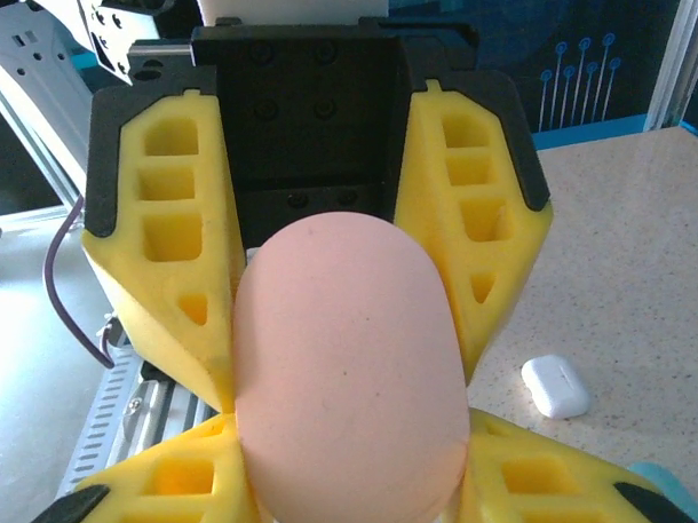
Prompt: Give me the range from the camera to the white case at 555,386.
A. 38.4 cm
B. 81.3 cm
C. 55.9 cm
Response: A

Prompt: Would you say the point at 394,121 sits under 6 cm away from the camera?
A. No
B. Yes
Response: A

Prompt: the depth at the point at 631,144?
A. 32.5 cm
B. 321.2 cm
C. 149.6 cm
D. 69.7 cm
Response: D

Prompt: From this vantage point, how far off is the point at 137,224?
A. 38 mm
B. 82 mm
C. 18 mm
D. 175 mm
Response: B

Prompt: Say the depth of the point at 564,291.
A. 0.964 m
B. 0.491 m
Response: B

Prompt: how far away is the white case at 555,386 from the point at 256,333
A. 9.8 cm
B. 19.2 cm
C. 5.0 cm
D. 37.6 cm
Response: D

